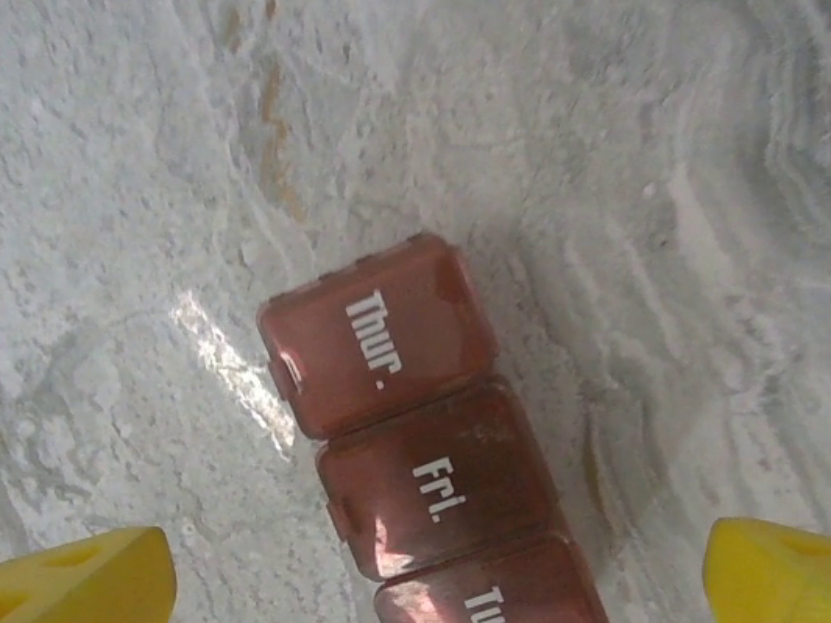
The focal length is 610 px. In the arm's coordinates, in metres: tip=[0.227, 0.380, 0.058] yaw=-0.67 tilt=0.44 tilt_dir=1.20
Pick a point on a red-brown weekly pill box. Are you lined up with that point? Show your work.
Red-brown weekly pill box: pixel (446, 480)
Spot straight below the gripper: (451, 515)
Gap right in the picture: about -0.001 m
Gap up in the picture: about 0.006 m
Picture right, in the arm's axes = (cos(yaw), sin(yaw)) = (cos(-0.67), sin(-0.67)) = (0.784, -0.621)
Picture up, in the arm's axes = (-sin(yaw), cos(yaw)) = (0.621, 0.784)
Move = gap right * picture right + gap up * picture up = -0.001 * (0.784, -0.621) + 0.006 * (0.621, 0.784) = (0.003, 0.005) m
New position = tip + move = (0.227, 0.380) + (0.003, 0.005) = (0.230, 0.385) m
Distance to move = sqrt(0.003^2 + 0.005^2) = 0.006 m
Lined up (within 0.02 m)? 0.006 < 0.02, so yes
